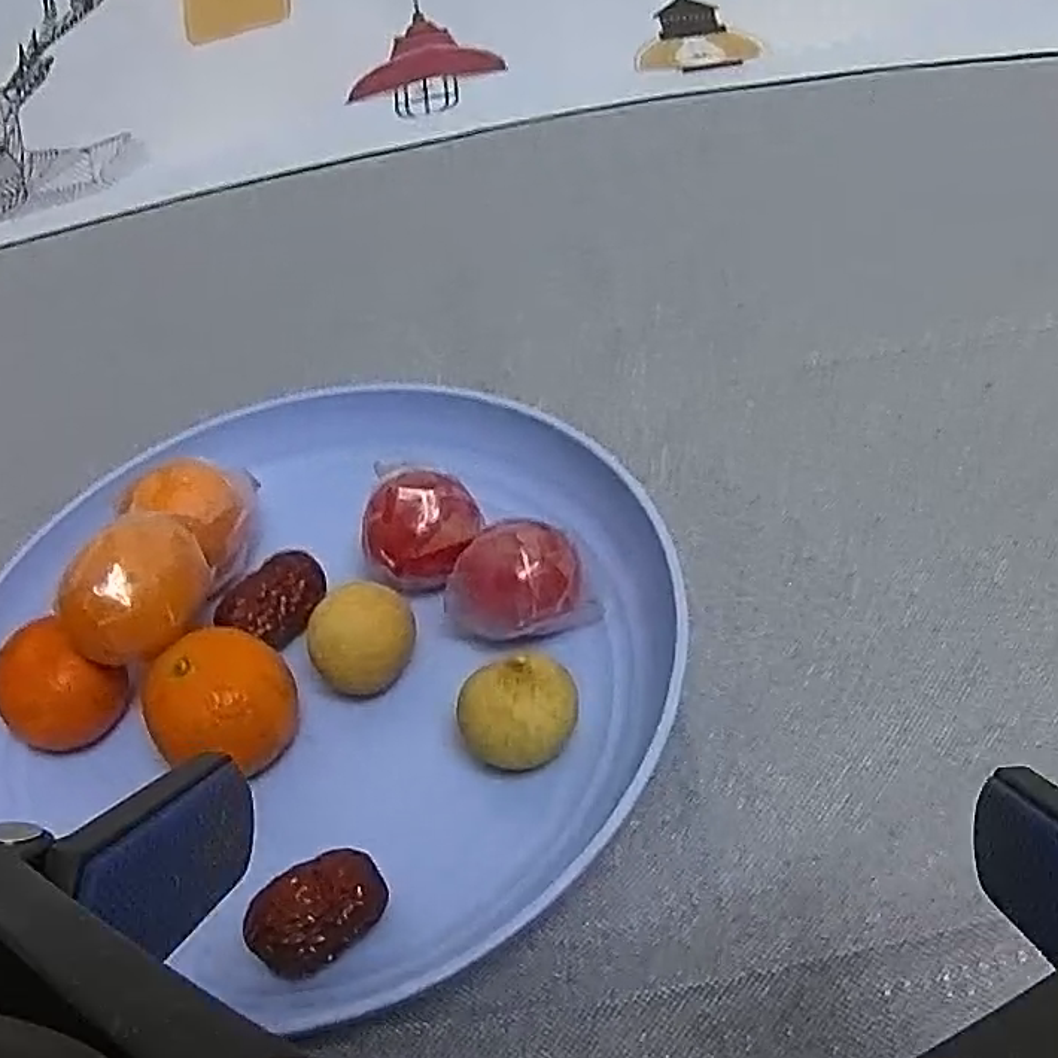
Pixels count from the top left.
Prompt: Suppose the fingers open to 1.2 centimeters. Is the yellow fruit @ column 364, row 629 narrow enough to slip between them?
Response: no

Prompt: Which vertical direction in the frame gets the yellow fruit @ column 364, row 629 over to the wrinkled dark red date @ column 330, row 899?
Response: down

